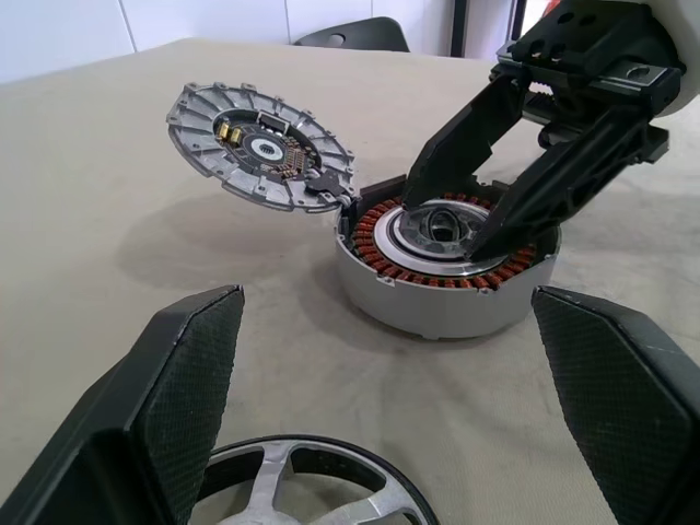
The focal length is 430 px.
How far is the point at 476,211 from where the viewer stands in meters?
0.19

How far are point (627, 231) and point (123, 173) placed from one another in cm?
31.2

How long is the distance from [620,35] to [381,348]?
0.14 metres

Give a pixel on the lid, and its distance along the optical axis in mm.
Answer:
[257,143], 200 mm

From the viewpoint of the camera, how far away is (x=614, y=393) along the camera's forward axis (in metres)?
0.07

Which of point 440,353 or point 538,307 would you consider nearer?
point 538,307

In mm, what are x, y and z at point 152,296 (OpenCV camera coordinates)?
(-88, 14, 190)

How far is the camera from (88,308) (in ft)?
0.61

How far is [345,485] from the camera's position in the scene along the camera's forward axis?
0.12 metres

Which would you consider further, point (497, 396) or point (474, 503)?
point (497, 396)

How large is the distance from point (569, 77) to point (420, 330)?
0.11 metres

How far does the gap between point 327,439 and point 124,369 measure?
0.213 feet

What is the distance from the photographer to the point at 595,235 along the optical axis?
21.6 centimetres

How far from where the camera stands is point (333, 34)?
93.4cm

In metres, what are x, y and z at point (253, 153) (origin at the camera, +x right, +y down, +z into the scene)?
(-0.043, -0.050, 0.192)

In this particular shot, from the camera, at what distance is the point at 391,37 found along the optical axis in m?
1.04

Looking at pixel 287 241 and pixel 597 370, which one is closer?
pixel 597 370

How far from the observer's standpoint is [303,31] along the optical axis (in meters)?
0.92
